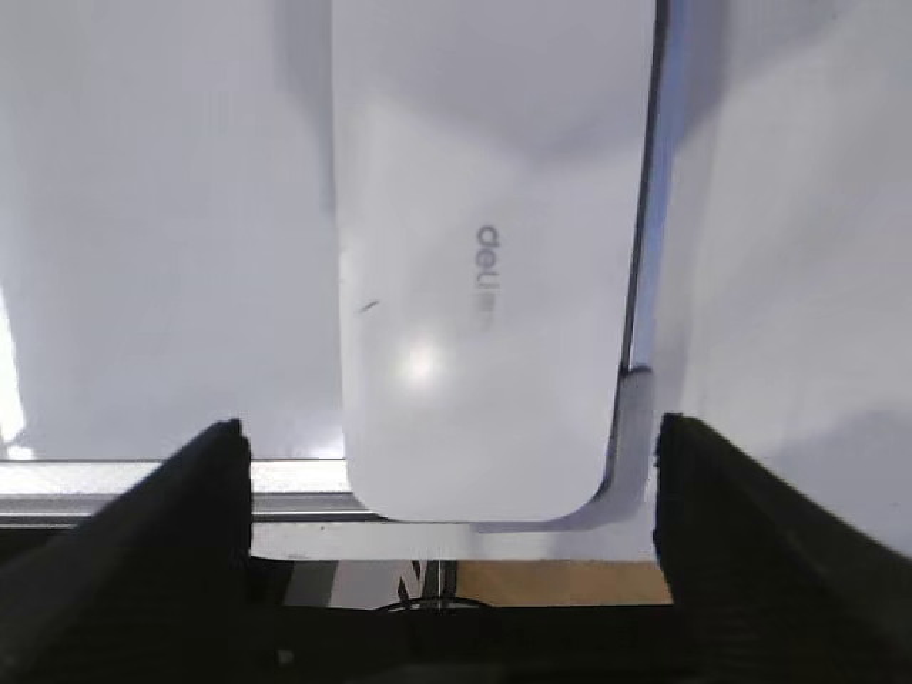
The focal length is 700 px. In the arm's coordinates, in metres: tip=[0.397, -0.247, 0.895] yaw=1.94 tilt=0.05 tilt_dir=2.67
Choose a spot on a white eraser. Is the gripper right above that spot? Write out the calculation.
White eraser: at (492, 257)
Spot straight below the gripper: (443, 374)
Gap right in the image ≈ 0.010 m
Gap up in the image ≈ 0.026 m
Image right, in the arm's axes = (cos(yaw), sin(yaw)) = (cos(1.94), sin(1.94)) = (-0.361, 0.933)
Image up, in the arm's axes = (-sin(yaw), cos(yaw)) = (-0.933, -0.361)
Move = gap right · image right + gap up · image up = 0.010 · (-0.361, 0.933) + 0.026 · (-0.933, -0.361) = (-0.028, 0.000) m
New position = tip + move = (0.397, -0.247) + (-0.028, 0.000) = (0.369, -0.247) m
Distance to move = √((-0.028)² + 0.000²) = 0.028 m
Lined up (within 0.02 m)? 0.028 ≥ 0.02, so no
